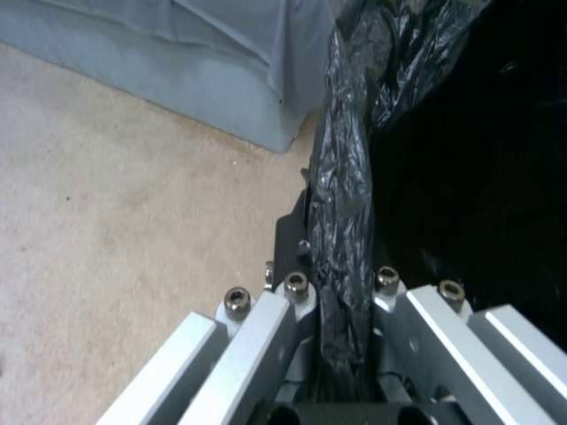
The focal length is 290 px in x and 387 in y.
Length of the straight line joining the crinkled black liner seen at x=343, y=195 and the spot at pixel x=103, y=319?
53.3 cm
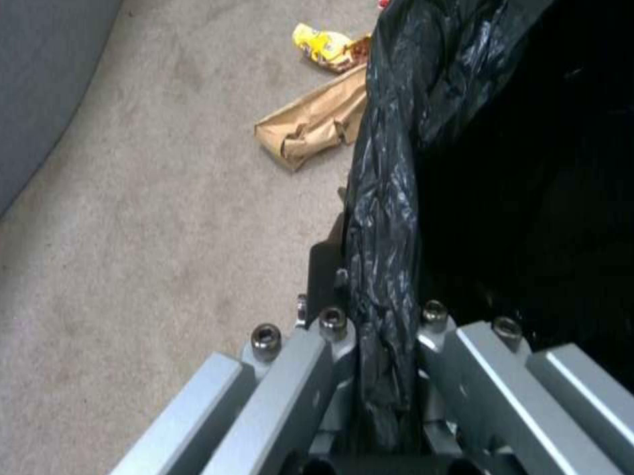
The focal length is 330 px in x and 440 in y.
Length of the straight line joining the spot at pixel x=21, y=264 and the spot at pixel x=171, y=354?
29.2 cm
